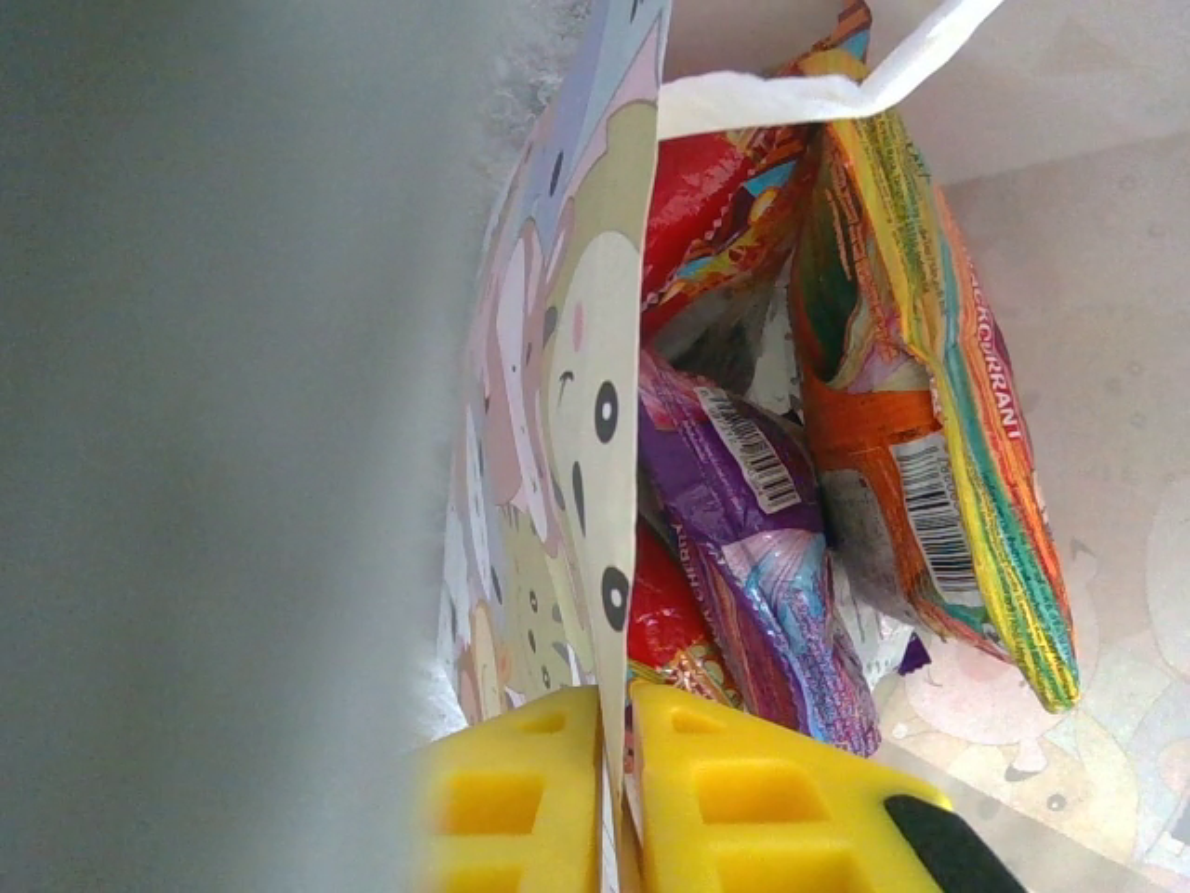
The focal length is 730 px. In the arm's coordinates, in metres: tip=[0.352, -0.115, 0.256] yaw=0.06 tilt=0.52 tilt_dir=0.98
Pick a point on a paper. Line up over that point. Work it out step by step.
Paper: pixel (618, 782)
Where the gripper would land: (437, 509)
Error right in the image ≈ -0.006 m (measured parallel to the ground, though from here the point appears right of the landing spot)
Error up in the image ≈ 0.001 m
Image right, in the arm's axes = (cos(yaw), sin(yaw)) = (cos(0.06), sin(0.06)) = (0.998, 0.060)
Image up, in the arm's axes = (-sin(yaw), cos(yaw)) = (-0.060, 0.998)
Move = error right × image right + error up × image up = -0.006 × (0.998, 0.060) + 0.001 × (-0.060, 0.998) = (-0.006, 0.001) m
Target = tip + move = (0.352, -0.115) + (-0.006, 0.001) = (0.346, -0.114) m
Distance to move = √((-0.006)² + 0.001²) = 0.006 m
Lined up already (within 0.02 m)? 0.006 < 0.02, so yes
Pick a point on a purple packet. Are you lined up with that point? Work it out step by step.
Purple packet: pixel (763, 540)
Where the gripper would land: (437, 509)
Error right in the image ≈ 0.058 m
Error up in the image ≈ 0.011 m (measured parallel to the ground, though from here the point appears below the landing spot)
Image right, in the arm's axes = (cos(yaw), sin(yaw)) = (cos(0.06), sin(0.06)) = (0.998, 0.060)
Image up, in the arm's axes = (-sin(yaw), cos(yaw)) = (-0.060, 0.998)
Move = error right × image right + error up × image up = 0.058 × (0.998, 0.060) + 0.011 × (-0.060, 0.998) = (0.057, 0.014) m
Target = tip + move = (0.352, -0.115) + (0.057, 0.014) = (0.409, -0.101) m
Distance to move = √(0.057² + 0.014²) = 0.059 m
Lined up (within 0.02 m)? 0.059 ≥ 0.02, so no
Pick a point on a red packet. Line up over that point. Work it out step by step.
Red packet: pixel (716, 205)
Where the gripper would land: (437, 509)
Error right in the image ≈ 0.040 m
Error up in the image ≈ 0.083 m
Image right, in the arm's axes = (cos(yaw), sin(yaw)) = (cos(0.06), sin(0.06)) = (0.998, 0.060)
Image up, in the arm's axes = (-sin(yaw), cos(yaw)) = (-0.060, 0.998)
Move = error right × image right + error up × image up = 0.040 × (0.998, 0.060) + 0.083 × (-0.060, 0.998) = (0.035, 0.085) m
Target = tip + move = (0.352, -0.115) + (0.035, 0.085) = (0.387, -0.030) m
Distance to move = √(0.035² + 0.085²) = 0.092 m
Lined up already (within 0.02 m)? 0.092 ≥ 0.02, so no
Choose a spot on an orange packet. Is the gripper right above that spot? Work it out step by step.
Orange packet: pixel (930, 410)
Where the gripper would land: (437, 509)
Error right in the image ≈ 0.078 m
Error up in the image ≈ 0.040 m
Image right, in the arm's axes = (cos(yaw), sin(yaw)) = (cos(0.06), sin(0.06)) = (0.998, 0.060)
Image up, in the arm's axes = (-sin(yaw), cos(yaw)) = (-0.060, 0.998)
Move = error right × image right + error up × image up = 0.078 × (0.998, 0.060) + 0.040 × (-0.060, 0.998) = (0.075, 0.045) m
Target = tip + move = (0.352, -0.115) + (0.075, 0.045) = (0.427, -0.070) m
Distance to move = √(0.075² + 0.045²) = 0.087 m
Lined up (within 0.02 m)? 0.087 ≥ 0.02, so no
